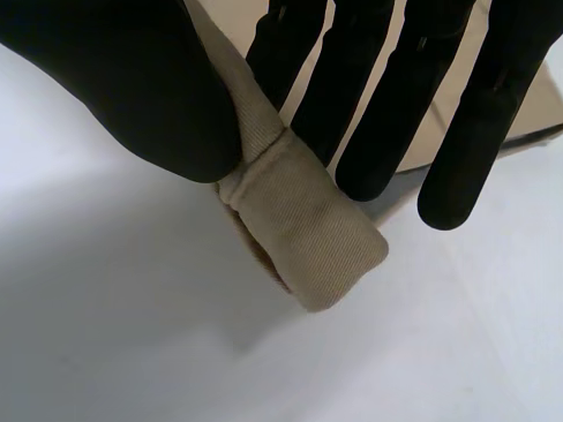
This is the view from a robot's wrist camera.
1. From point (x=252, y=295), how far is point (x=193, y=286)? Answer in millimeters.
27 mm.
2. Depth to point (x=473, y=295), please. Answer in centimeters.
26.6 cm.
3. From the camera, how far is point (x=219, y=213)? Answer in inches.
8.2 in.
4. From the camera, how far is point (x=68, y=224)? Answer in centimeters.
18.0 cm.
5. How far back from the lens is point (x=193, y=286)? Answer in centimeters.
19.3 cm.
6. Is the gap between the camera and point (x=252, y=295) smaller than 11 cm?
No.
